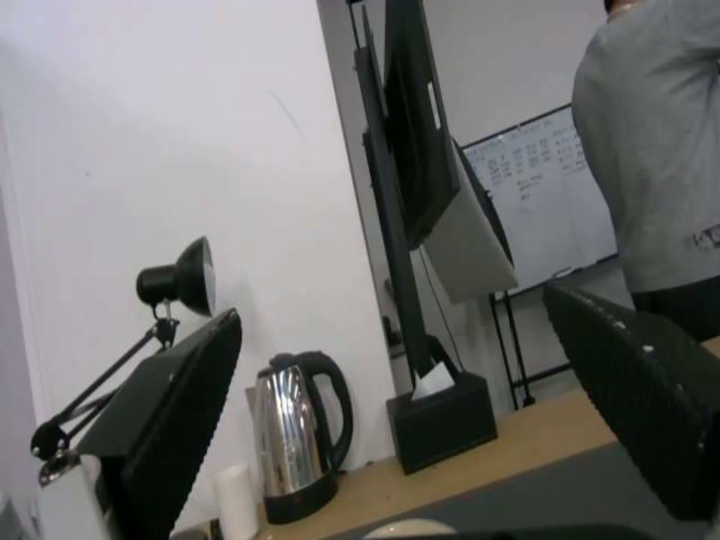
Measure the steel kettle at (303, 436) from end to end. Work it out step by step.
True size: about 19.5 cm
Edge pixels: (256, 441), (351, 432)
Size in the image = sqrt((351 - 256)^2 + (441 - 432)^2) = 95 px
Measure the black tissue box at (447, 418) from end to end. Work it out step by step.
True size: about 20.7 cm
Edge pixels: (393, 439), (491, 402)
Size in the image = sqrt((491 - 393)^2 + (439 - 402)^2) = 105 px
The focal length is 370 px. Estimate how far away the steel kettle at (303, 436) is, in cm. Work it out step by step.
Depth = focal length * true size / size in the image = 370 * 19.5 / 95 = 75.9 cm
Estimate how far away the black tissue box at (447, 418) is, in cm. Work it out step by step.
Depth = focal length * true size / size in the image = 370 * 20.7 / 105 = 72.9 cm
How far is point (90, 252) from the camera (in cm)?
87.0
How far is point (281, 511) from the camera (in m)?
0.68
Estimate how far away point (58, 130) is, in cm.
88.6
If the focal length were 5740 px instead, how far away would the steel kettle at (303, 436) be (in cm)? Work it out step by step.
Depth = focal length * true size / size in the image = 5740 * 19.5 / 95 = 1178.2 cm
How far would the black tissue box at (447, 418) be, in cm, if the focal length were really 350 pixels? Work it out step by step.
Depth = focal length * true size / size in the image = 350 * 20.7 / 105 = 69.0 cm
